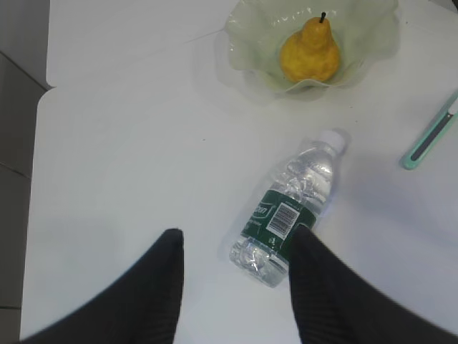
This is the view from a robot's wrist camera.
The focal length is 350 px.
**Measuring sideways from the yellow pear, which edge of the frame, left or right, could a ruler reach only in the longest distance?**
Left.

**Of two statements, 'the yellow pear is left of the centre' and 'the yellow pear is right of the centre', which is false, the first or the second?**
The first.

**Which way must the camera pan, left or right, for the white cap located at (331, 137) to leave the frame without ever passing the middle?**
Left.

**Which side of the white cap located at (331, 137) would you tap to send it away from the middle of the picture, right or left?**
Left.

